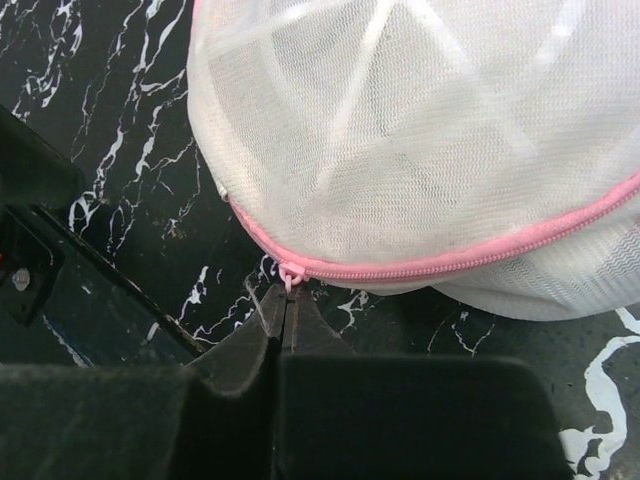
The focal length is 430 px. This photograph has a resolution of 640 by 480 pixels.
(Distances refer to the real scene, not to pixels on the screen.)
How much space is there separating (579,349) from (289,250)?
0.14 metres

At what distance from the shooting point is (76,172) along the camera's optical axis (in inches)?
6.80

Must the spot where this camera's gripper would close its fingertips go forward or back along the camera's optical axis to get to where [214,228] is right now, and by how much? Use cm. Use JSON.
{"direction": "forward", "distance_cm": 13.1}

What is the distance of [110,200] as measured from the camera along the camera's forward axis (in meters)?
0.32

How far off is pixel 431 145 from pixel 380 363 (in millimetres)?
95

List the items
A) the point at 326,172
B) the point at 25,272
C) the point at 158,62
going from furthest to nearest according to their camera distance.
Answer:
1. the point at 25,272
2. the point at 158,62
3. the point at 326,172

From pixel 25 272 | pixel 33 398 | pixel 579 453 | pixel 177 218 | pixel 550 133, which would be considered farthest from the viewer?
pixel 25 272

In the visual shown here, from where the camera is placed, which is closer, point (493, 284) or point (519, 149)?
point (519, 149)

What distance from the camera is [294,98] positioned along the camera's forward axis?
0.13 m

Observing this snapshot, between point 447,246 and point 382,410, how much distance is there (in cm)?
9.4

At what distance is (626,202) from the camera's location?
10.8 cm

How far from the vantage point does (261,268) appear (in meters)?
0.26

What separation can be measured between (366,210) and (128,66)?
0.29 metres

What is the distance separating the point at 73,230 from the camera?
0.34m

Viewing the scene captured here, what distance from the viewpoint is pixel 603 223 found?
0.11 metres

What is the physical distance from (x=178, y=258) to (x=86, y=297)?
9.8cm

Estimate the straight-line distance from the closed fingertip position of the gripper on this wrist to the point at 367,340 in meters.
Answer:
0.10

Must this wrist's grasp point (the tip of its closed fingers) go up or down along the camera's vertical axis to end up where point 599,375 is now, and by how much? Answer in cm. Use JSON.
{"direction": "down", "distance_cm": 3.9}

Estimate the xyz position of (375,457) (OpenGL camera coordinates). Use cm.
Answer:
(0.4, -1.5, -2.9)

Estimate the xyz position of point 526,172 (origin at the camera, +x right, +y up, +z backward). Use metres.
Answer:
(0.052, 0.017, -0.111)

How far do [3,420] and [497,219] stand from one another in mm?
111

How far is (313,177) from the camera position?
132mm

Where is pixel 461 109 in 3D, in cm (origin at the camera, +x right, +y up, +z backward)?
(3.7, 3.4, -11.5)

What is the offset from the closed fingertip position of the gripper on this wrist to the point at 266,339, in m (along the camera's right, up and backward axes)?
(0.000, -0.002, 0.056)

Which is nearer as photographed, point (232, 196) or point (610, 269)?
point (610, 269)

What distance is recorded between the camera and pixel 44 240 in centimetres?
35.4

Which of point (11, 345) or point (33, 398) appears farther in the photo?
point (11, 345)
